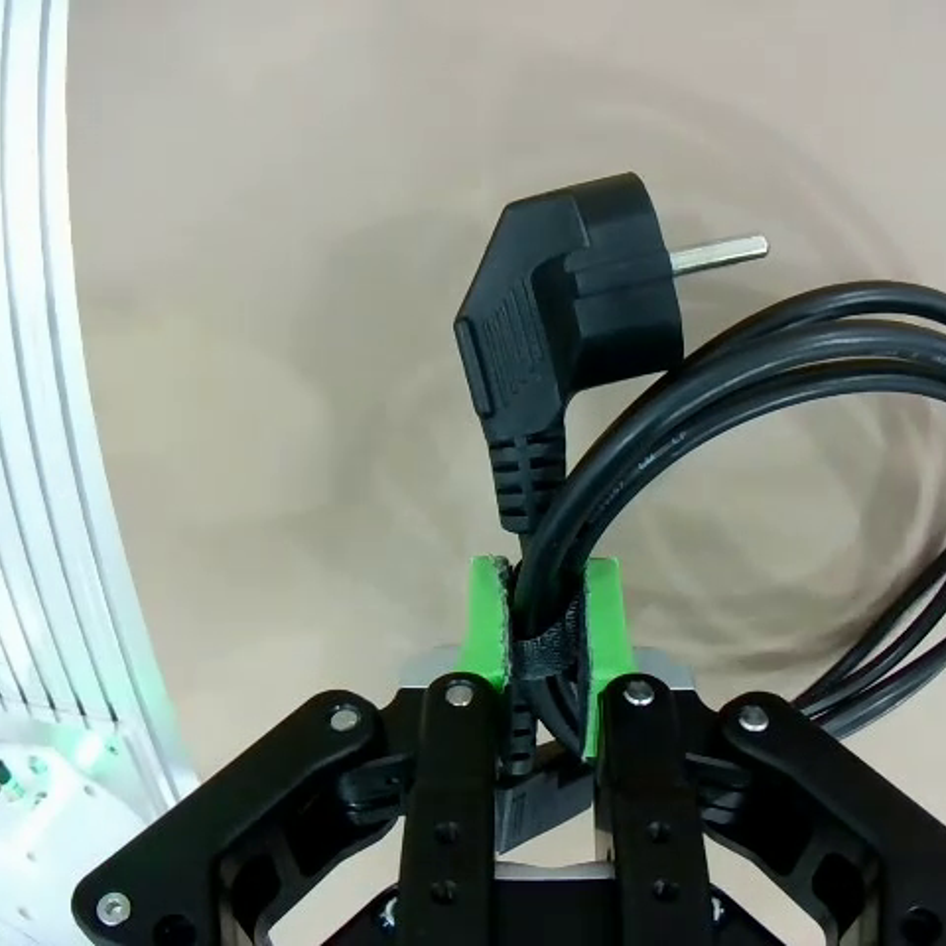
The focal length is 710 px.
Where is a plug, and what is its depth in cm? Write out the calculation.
Position in the image: (572, 304)
Edges: (481, 263), (627, 378)
Apparent size = sqrt((627 - 481)**2 + (378 - 263)**2) = 186 px
Physical size ~ 3.2 cm
Distance from the camera = focal length * physical size / apparent size = 710 * 3.2 / 186 = 12.2 cm
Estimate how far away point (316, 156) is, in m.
0.163
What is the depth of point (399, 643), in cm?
21.8
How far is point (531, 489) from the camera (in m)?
0.132
